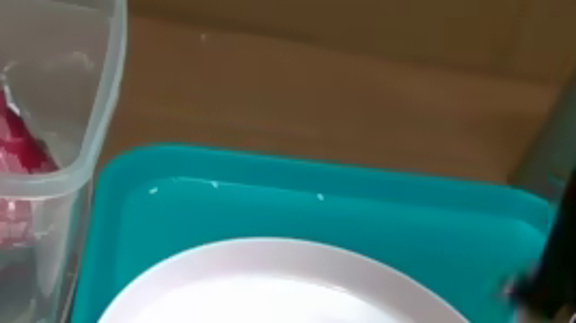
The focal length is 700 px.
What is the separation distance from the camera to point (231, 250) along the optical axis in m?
0.335

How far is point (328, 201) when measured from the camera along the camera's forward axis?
0.428 m

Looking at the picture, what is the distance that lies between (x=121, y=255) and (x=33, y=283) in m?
0.108

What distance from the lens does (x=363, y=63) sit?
622mm

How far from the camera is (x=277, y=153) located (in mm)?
466

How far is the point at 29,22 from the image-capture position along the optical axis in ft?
1.185

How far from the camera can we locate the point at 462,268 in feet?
1.327

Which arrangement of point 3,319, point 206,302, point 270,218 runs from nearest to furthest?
point 3,319 < point 206,302 < point 270,218

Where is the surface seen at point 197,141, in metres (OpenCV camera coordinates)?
(-0.059, -0.013, 0.457)

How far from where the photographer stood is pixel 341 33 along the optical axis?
63.1cm

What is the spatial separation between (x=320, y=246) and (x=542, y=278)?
0.567 feet

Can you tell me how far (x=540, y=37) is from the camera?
0.651 metres

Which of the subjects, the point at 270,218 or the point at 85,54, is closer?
the point at 85,54

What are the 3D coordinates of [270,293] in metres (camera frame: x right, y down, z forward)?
(-0.008, 0.064, 0.335)

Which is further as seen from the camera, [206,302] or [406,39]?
[406,39]

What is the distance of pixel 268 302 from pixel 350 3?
35.5 centimetres

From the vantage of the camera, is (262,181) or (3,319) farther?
(262,181)

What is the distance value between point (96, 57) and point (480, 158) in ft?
0.965

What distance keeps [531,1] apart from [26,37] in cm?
44.7

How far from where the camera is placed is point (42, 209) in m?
0.222

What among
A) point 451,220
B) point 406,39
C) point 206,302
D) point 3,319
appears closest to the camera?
point 3,319

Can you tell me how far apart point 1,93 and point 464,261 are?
0.271 m

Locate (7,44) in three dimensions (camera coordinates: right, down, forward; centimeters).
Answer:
(-14.7, -6.1, 36.7)
